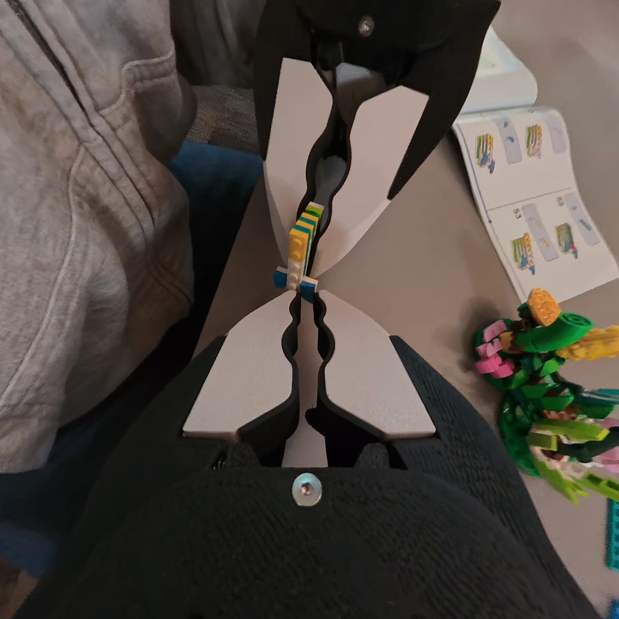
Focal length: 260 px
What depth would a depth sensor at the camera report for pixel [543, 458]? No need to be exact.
~0.16 meters.
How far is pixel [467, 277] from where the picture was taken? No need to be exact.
~0.21 meters.
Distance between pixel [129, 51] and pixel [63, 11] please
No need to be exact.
~0.03 meters.
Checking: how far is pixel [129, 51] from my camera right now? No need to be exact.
~0.12 meters.
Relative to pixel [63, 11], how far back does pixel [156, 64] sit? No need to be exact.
~0.05 meters.
